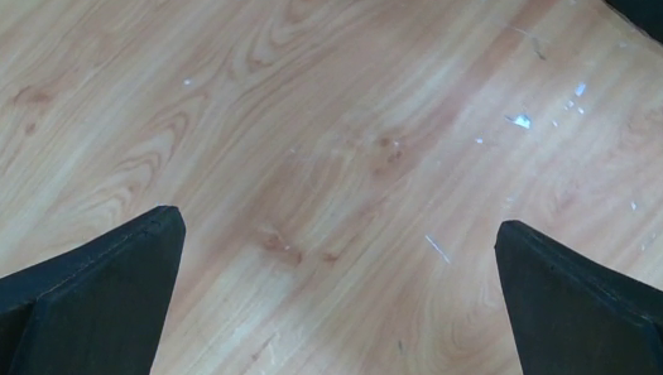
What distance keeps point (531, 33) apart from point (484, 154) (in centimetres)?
8.1

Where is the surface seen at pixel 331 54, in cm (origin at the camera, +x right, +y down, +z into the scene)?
(0.0, -8.2, 33.3)

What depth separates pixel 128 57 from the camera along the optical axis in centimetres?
33.7

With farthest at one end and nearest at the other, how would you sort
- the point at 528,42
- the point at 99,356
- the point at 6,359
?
the point at 528,42
the point at 99,356
the point at 6,359

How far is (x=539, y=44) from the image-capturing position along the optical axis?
0.329m

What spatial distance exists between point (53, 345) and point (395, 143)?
0.871 feet

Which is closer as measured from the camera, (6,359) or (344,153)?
(6,359)

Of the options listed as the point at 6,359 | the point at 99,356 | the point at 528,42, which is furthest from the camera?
the point at 528,42

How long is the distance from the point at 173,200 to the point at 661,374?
0.988ft

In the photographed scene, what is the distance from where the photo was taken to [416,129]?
1.093 feet

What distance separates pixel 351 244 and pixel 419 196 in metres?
0.051

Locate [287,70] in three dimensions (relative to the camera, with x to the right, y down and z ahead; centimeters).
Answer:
(-2.7, -7.3, 33.4)

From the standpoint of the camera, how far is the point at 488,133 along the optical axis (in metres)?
0.332

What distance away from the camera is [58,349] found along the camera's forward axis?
0.089m

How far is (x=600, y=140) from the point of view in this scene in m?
0.330

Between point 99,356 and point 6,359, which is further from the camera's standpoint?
point 99,356

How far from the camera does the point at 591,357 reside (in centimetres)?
9.4

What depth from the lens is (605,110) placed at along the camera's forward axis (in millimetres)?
329

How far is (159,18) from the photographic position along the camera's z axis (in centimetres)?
33.5

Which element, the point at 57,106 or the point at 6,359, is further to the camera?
the point at 57,106

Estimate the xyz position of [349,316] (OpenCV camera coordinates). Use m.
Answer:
(0.011, 0.078, 0.338)

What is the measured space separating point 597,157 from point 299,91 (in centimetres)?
18.8

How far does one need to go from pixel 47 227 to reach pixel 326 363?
0.630 ft
